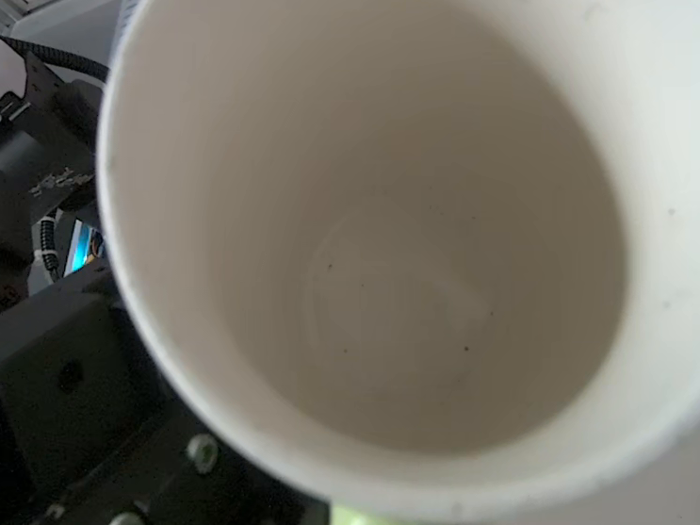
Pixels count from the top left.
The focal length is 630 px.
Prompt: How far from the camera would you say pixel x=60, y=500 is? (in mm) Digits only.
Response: 128

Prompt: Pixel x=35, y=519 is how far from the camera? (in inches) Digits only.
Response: 4.9

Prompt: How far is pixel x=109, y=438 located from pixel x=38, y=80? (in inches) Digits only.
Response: 11.4

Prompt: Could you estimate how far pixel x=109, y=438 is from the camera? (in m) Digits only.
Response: 0.143

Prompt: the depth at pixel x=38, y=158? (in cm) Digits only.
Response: 36.2

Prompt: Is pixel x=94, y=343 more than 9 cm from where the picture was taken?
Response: yep

